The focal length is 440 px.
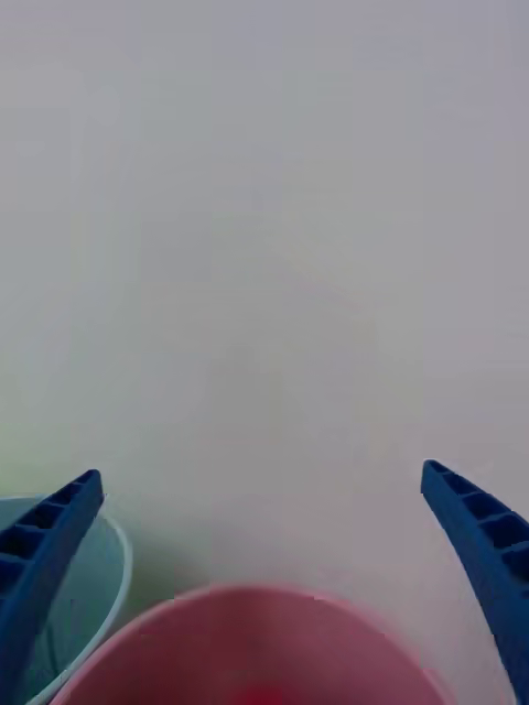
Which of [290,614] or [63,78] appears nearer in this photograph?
[290,614]

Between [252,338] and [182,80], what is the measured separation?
171 millimetres

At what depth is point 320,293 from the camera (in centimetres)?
27.1

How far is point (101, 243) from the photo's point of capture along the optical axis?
300 millimetres

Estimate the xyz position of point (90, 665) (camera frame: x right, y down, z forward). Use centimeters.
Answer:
(-7.2, 13.2, 18.2)

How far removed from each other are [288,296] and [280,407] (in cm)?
7.2

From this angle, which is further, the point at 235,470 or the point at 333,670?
the point at 235,470

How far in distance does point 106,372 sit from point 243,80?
214 mm

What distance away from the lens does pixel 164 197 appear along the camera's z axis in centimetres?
28.6

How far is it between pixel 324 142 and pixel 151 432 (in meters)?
0.224

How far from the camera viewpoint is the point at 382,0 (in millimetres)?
249

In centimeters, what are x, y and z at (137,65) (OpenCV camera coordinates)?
(-8.0, -18.9, 27.9)

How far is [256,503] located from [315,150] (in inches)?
9.22

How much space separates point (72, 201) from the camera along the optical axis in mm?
302

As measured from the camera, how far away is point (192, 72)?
0.892 feet

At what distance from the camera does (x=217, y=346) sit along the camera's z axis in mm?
290

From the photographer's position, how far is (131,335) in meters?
0.303

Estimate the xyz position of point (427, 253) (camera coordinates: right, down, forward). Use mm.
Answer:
(100, -61, 258)

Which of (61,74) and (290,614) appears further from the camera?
(61,74)

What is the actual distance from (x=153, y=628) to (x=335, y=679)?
0.093 m

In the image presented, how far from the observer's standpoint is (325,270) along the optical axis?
0.881ft
